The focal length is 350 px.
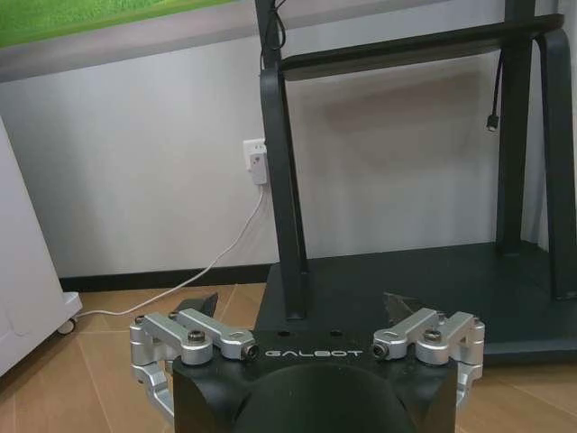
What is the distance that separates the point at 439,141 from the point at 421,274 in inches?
13.96

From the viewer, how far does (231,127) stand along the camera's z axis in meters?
0.977

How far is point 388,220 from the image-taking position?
1.001m

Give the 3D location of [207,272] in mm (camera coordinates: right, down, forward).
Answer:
(-240, 169, 1120)

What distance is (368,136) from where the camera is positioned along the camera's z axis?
939mm

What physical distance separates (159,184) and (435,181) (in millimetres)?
793

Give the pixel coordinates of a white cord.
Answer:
(194, 278)

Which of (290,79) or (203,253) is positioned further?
(203,253)

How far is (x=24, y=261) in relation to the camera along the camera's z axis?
0.816 meters

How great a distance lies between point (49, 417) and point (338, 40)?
1.044m

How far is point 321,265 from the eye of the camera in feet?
3.175

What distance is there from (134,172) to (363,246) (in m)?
0.715

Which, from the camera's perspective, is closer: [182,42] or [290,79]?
[290,79]

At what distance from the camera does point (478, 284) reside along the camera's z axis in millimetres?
766

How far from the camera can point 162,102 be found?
980 millimetres

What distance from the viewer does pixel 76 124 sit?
40.59 inches

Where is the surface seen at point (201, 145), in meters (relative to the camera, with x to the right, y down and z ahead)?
(-0.234, -0.210, 1.004)

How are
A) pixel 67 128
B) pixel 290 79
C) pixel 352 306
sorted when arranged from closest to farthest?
pixel 352 306
pixel 290 79
pixel 67 128
